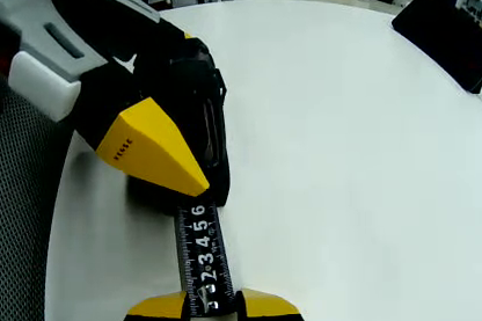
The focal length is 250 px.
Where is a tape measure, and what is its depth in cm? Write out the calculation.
Pixel: (201, 248)
Edges: (180, 264), (225, 255)
Apparent size = sqrt((225 - 180)**2 + (264 - 255)**2) = 46 px
Actual size ~ 2.4 cm
Distance from the camera = focal length * actual size / apparent size = 250 * 2.4 / 46 = 13.0 cm
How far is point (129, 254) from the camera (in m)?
0.142
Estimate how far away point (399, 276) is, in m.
0.113
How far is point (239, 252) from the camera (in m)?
0.138
